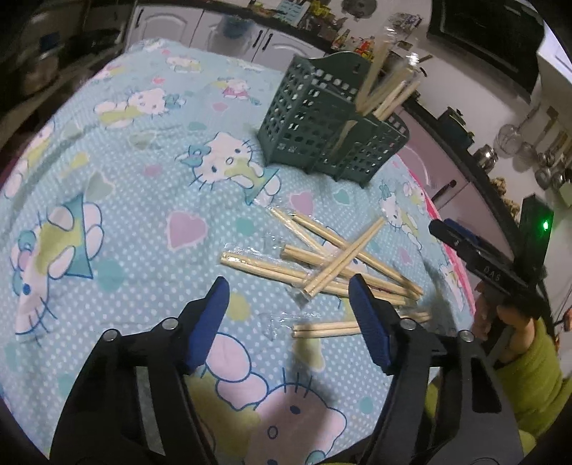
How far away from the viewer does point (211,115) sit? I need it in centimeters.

Approximately 25.4 centimeters

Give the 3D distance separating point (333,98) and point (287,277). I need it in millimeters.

Approximately 176 millimeters

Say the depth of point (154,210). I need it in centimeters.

Approximately 14.5 centimeters

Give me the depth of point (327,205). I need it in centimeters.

Approximately 24.9 centimeters

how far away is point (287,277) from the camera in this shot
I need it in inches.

Approximately 6.5 inches

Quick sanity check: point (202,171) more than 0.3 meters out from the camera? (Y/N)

N

